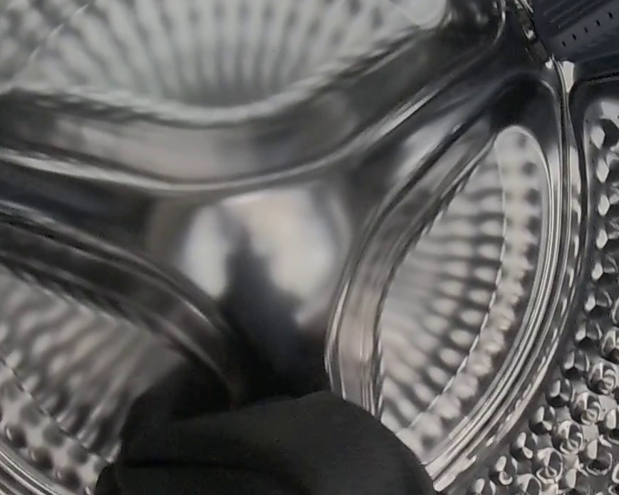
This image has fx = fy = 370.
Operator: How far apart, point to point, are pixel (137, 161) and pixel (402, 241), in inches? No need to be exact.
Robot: I get 6 inches.
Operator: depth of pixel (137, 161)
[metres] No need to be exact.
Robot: I'd estimate 0.17 metres.
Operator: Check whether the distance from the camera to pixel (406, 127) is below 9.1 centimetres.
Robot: Nope
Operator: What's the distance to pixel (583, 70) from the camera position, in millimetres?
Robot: About 216 millimetres.
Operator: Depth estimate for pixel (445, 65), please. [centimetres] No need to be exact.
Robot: 21 centimetres, roughly.
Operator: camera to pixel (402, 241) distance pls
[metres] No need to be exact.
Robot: It's about 0.21 metres away.
